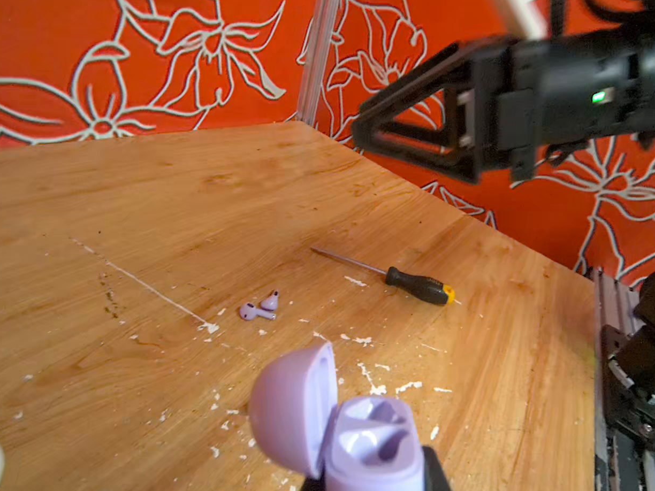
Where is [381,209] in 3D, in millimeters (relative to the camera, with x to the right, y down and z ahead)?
(97, -56, 616)

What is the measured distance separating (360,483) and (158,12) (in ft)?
2.238

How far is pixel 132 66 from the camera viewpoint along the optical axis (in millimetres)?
589

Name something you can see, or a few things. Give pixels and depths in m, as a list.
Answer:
- lavender charging case [373, 488]: 0.062 m

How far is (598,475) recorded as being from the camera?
0.967 ft

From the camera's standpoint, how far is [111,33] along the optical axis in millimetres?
550

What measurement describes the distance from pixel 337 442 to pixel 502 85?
0.179 m

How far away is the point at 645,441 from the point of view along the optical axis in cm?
32.9

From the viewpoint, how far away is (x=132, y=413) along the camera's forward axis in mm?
261

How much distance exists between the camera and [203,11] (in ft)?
2.087

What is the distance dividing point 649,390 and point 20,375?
0.598 meters

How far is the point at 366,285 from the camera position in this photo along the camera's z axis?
1.435 ft

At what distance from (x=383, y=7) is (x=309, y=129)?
0.281 m

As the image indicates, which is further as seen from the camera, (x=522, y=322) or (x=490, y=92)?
(x=522, y=322)

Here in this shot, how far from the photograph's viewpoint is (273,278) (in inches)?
16.06

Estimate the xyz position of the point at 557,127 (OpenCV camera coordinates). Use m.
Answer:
(0.130, -0.062, 0.191)

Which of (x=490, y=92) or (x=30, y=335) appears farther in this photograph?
(x=30, y=335)

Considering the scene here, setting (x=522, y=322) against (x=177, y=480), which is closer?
(x=177, y=480)
